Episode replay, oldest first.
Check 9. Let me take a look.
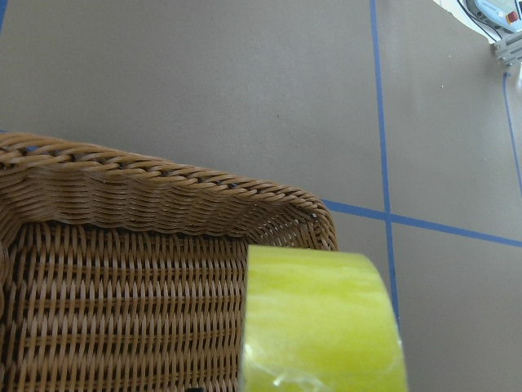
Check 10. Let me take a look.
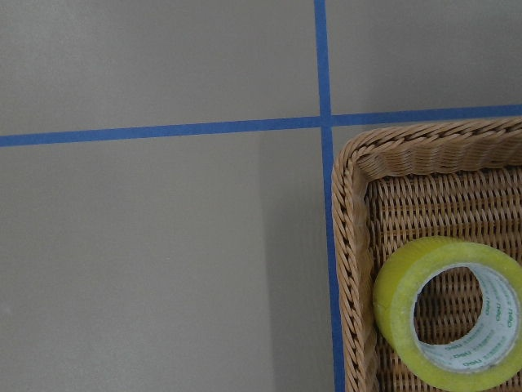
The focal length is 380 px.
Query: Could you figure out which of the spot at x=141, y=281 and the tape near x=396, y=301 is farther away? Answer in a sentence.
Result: The farther one is the spot at x=141, y=281.
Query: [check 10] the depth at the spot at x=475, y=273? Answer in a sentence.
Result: The spot at x=475, y=273 sits about 323 mm away.
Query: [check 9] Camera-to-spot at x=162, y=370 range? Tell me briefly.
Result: Roughly 257 mm from the viewpoint.
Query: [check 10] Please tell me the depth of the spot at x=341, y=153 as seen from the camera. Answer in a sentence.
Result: Its depth is about 282 mm.
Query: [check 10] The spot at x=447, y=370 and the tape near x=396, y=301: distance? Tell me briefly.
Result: Around 64 mm, point to point.
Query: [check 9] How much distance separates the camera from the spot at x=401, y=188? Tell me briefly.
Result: Close to 475 mm.
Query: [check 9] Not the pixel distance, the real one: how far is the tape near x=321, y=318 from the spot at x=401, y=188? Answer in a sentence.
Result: I'd say 394 mm.
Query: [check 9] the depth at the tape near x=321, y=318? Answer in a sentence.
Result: It's roughly 117 mm from the lens.
